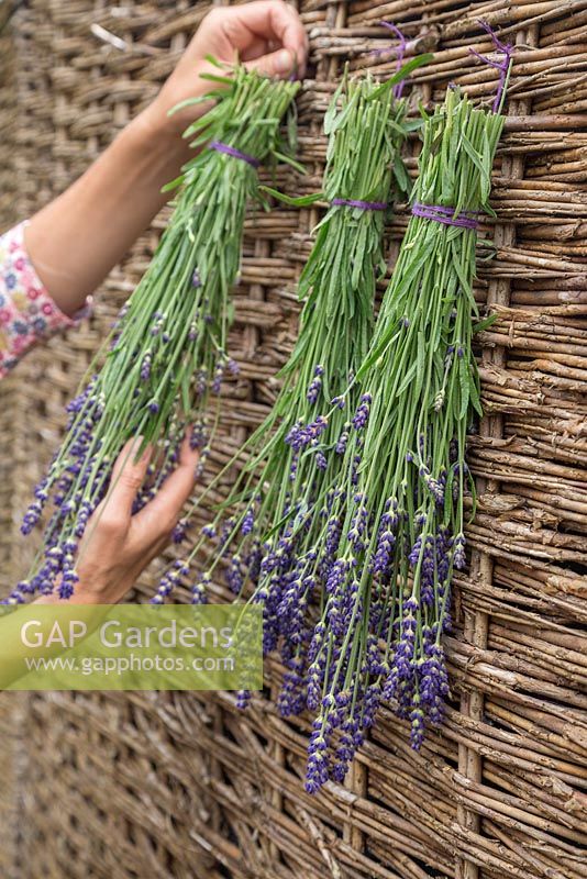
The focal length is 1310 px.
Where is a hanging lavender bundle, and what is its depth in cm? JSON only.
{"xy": [402, 463], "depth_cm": 84.1}
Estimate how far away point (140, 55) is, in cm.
120.6
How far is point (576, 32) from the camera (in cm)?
81.9
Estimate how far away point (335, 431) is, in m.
0.878
